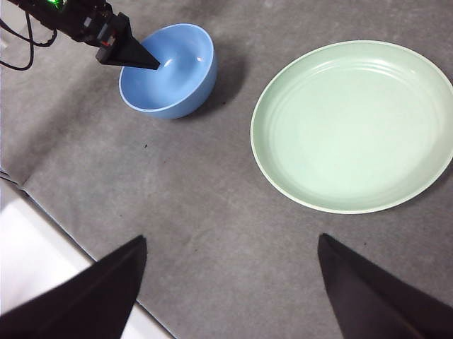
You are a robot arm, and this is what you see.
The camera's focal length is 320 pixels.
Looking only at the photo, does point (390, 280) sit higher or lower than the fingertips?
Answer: Lower
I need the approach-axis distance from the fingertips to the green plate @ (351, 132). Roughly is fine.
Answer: 23 centimetres
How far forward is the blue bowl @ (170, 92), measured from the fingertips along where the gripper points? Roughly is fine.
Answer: 35 centimetres
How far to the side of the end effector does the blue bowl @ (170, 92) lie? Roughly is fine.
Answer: Left by 9 centimetres
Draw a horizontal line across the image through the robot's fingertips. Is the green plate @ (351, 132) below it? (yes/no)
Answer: No
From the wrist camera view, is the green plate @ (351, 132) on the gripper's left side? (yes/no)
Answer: No
